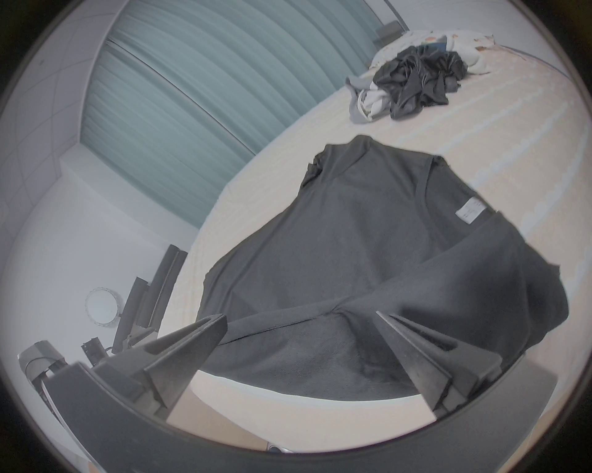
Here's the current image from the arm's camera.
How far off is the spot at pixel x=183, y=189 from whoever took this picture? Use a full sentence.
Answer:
Seen from the camera, the spot at pixel x=183, y=189 lies at a depth of 179.9 centimeters.
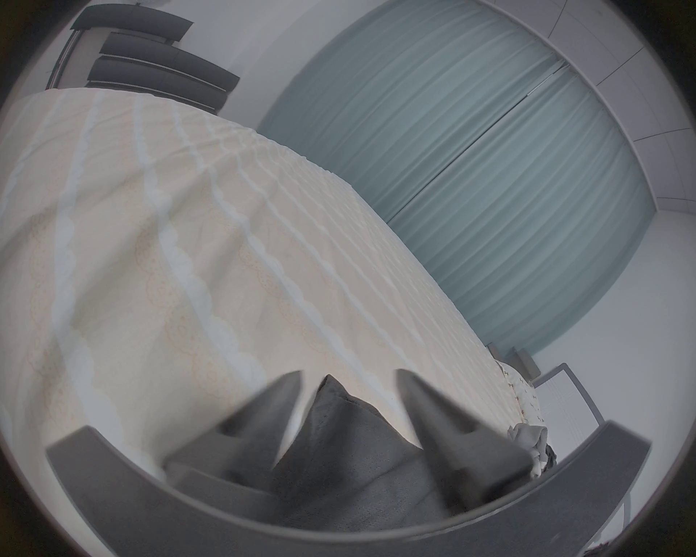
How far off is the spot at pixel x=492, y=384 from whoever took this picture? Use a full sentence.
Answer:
Seen from the camera, the spot at pixel x=492, y=384 lies at a depth of 55.8 centimeters.
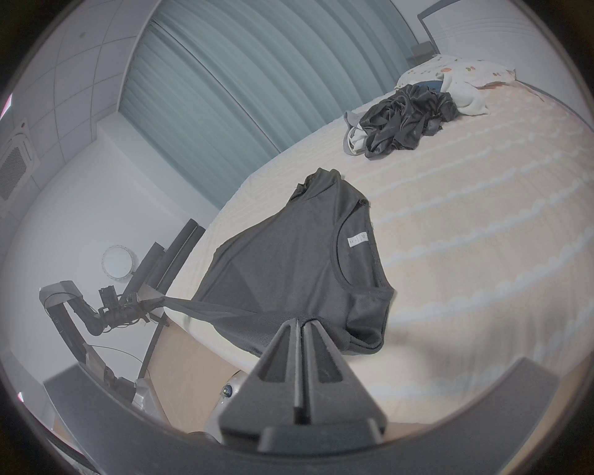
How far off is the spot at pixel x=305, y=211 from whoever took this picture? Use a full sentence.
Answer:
Seen from the camera, the spot at pixel x=305, y=211 lies at a depth of 39.7 centimeters.
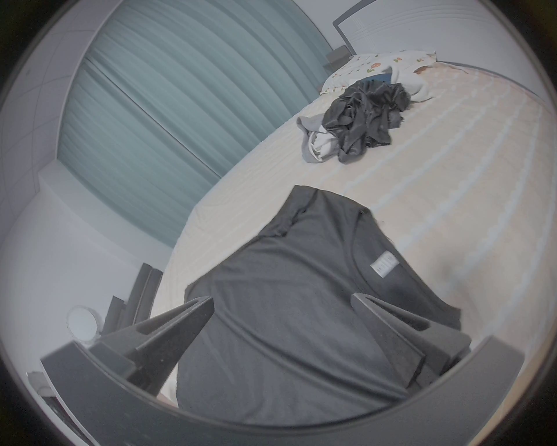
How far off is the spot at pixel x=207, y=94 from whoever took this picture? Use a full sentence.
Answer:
Seen from the camera, the spot at pixel x=207, y=94 lies at a depth of 102.9 centimeters.
